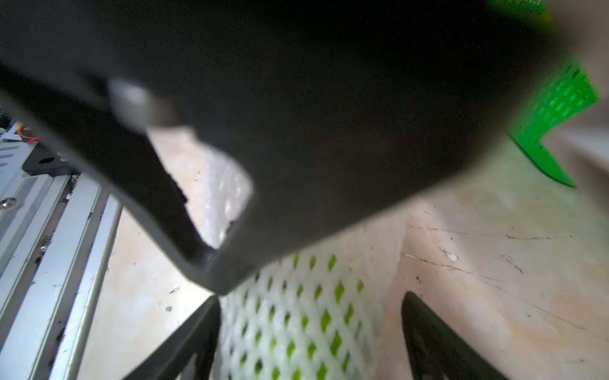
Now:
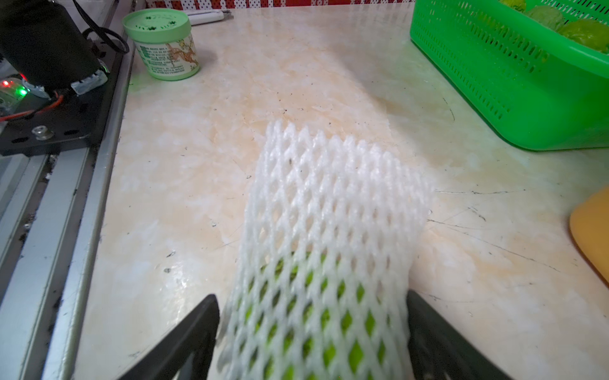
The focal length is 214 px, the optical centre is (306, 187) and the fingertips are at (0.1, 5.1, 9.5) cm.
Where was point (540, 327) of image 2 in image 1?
out of view
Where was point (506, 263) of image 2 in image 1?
[549, 331]
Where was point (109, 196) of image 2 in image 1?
[120, 221]
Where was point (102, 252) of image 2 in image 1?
[107, 283]
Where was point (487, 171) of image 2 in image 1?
[525, 211]
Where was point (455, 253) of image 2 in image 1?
[485, 312]
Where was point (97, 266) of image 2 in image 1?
[101, 298]
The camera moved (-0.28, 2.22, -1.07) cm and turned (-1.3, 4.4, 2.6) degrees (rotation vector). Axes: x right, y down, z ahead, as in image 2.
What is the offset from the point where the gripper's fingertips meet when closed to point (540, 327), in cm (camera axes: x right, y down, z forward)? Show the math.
Match in image 1: out of view, so can't triangulate
Depth ≈ 13.9 cm
Right of the camera ≈ 15.3 cm
Down from the camera ≈ 8.6 cm
Offset = (right, down, depth) - fingertips = (15.3, 8.6, 13.9) - (0.1, 5.1, 9.5) = (15.2, 3.5, 4.4) cm
Between the fingers? no
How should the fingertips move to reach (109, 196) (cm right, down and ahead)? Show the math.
Match in image 1: (120, 221)
Lens distortion: small
Without the rotation = (120, 221) rotated by (1.3, -4.4, -2.6) degrees = (92, 228)
Shift in y = 228 - 196 = 32 px
Pixels from centre = 228 - 187 = 41 px
Depth = (focal length × move down - pixels from centre × move ahead) / shift = (214 × 2.22 - 41 × (-1.07)) / 32 = (475.08 - (-43.87)) / 32 = 518.95 / 32 = 16.2 cm
Right of the camera = (x - centre x) × depth / focal length = (109 - 306) × 16.2 / 214 = -14.9 cm
Down from the camera = (y - centre y) × depth / focal length = (196 - 187) × 16.2 / 214 = 0.7 cm
Offset = (right, down, depth) - fingertips = (-14.9, 0.7, 16.2) - (0.1, 5.1, 9.5) = (-15.0, -4.4, 6.7) cm
Between the fingers? no
